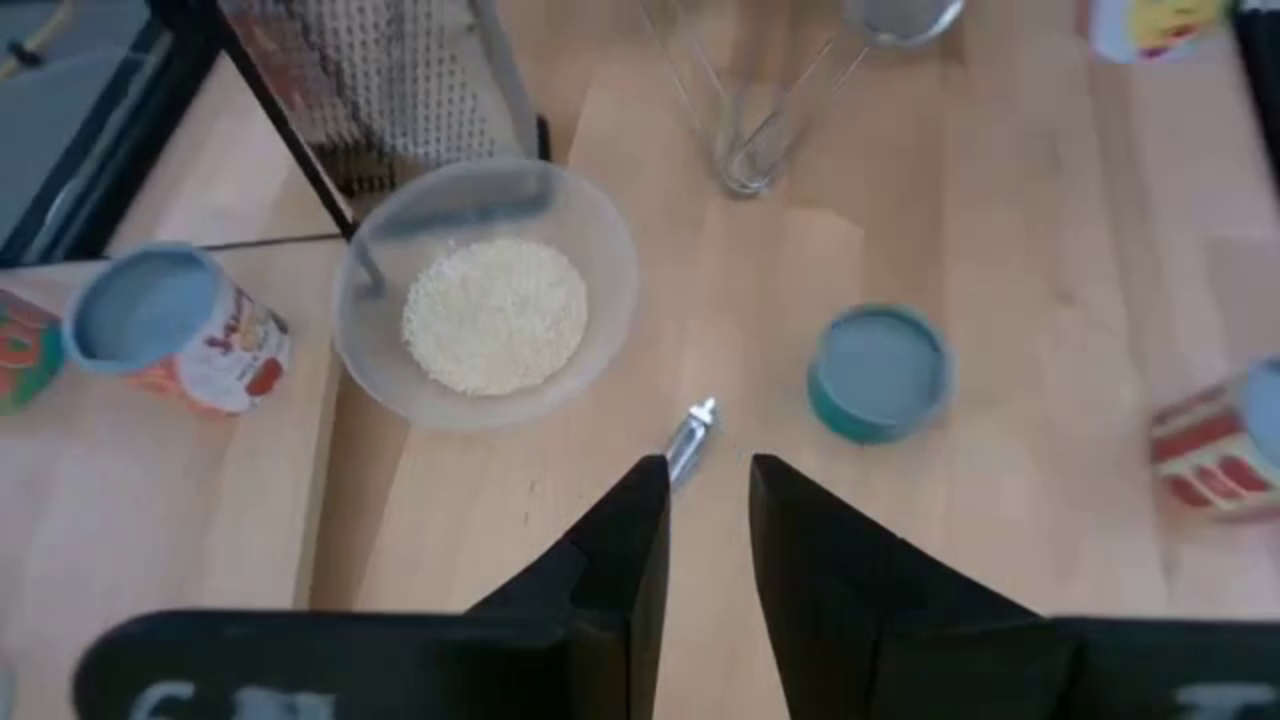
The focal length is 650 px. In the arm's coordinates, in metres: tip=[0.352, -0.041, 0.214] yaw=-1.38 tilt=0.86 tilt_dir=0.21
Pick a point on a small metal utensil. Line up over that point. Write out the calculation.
Small metal utensil: pixel (689, 435)
Going straight down, the gripper lands at: (682, 636)
Gap right in the picture ≈ 0.006 m
Gap up in the picture ≈ 0.090 m
Picture right, in the arm's axes = (cos(yaw), sin(yaw)) = (cos(-1.38), sin(-1.38)) = (0.190, -0.982)
Picture up, in the arm's axes = (-sin(yaw), cos(yaw)) = (0.982, 0.190)
Move = gap right × picture right + gap up × picture up = 0.006 × (0.190, -0.982) + 0.090 × (0.982, 0.190) = (0.090, 0.011) m
New position = tip + move = (0.352, -0.041) + (0.090, 0.011) = (0.442, -0.030) m
Length of the move = √(0.090² + 0.011²) = 0.091 m
Lined up to begin with (within 0.02 m)? 0.091 ≥ 0.02, so no
